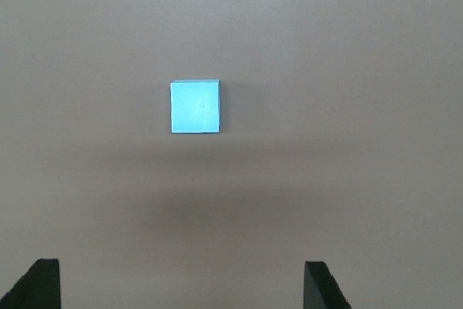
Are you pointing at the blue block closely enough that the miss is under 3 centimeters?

No.

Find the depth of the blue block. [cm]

51.2 centimeters.

